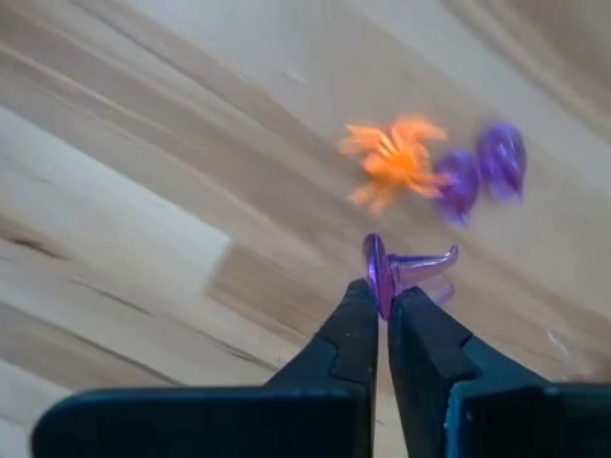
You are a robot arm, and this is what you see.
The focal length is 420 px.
[request] Looking from the camera, on which side of the purple cone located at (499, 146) would you fail to find the orange spider, left or right?
[reply] right
[request] Starting above the purple cone, does the gripper need to move right in the image to reach the orange spider?
[reply] no
